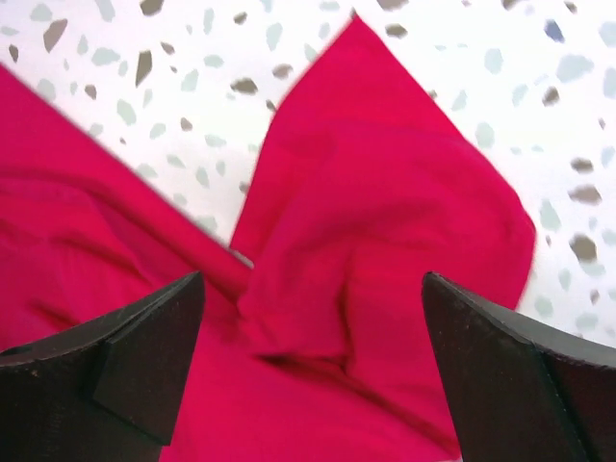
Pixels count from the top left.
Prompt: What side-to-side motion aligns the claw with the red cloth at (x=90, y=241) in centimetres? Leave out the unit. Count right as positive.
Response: -16.9

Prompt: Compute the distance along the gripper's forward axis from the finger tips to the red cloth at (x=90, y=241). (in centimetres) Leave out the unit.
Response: 9.7

